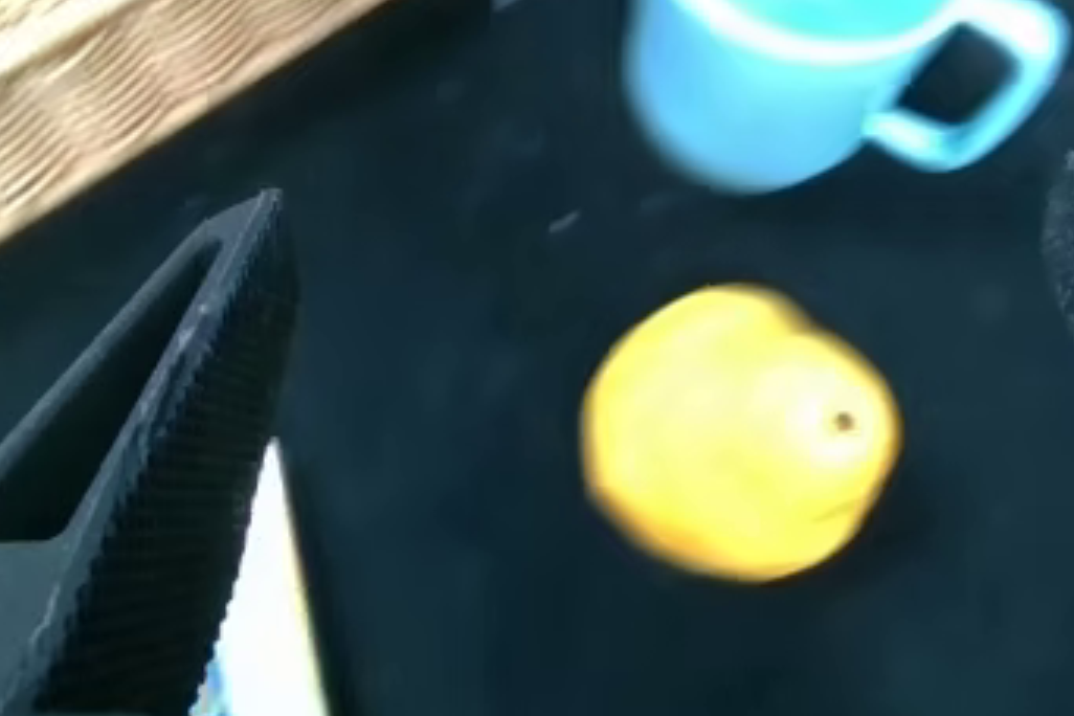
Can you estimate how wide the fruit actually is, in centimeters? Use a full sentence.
The real-world width of the fruit is close to 7.1 cm.
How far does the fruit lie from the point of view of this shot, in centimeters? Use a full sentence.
The fruit has a depth from the camera of 21.8 cm.
